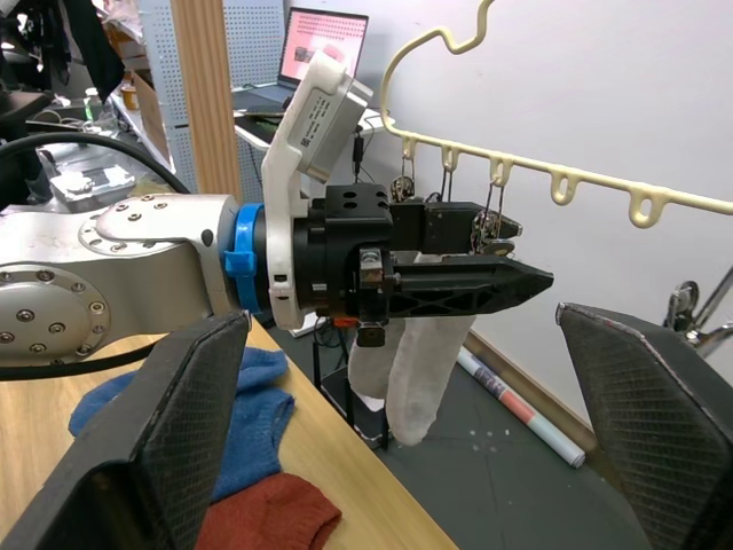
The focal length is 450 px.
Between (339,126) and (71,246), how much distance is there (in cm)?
11.8

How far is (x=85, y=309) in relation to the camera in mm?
180

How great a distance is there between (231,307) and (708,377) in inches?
6.85

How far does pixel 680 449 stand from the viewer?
66mm

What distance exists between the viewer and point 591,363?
94mm

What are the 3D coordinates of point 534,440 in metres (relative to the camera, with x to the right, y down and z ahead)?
(0.442, 0.443, 1.173)

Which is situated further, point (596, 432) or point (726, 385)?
point (596, 432)

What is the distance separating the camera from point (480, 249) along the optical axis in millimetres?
229

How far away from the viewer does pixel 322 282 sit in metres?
0.193

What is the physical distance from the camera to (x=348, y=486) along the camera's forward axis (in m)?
0.336

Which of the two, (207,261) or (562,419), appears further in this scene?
(562,419)

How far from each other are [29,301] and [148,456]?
5.85 inches

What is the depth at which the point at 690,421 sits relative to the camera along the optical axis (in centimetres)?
6.5

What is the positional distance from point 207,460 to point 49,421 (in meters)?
0.372

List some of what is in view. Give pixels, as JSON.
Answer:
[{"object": "light grey sock", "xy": [411, 367]}]

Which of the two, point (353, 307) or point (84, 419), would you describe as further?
point (84, 419)

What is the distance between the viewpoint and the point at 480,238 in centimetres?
22.8

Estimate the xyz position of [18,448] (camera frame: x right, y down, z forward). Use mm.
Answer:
(-266, 134, 337)
